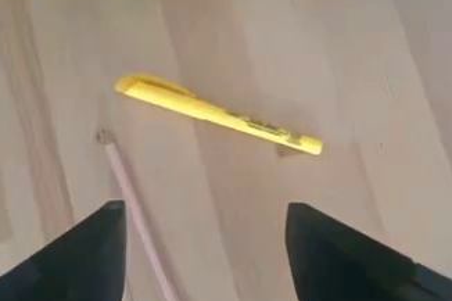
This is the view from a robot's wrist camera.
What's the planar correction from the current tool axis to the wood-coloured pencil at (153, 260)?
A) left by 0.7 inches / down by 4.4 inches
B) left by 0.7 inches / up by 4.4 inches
A
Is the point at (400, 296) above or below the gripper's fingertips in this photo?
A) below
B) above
A
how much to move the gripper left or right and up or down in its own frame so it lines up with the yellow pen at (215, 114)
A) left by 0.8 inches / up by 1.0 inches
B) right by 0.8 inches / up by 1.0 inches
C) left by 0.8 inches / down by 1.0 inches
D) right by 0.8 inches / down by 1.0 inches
D
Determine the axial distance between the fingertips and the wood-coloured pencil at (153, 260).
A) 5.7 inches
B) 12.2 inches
A
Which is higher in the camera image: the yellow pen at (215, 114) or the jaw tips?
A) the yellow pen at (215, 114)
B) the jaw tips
A
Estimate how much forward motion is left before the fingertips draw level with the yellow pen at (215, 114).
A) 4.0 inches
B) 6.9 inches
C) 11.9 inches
B
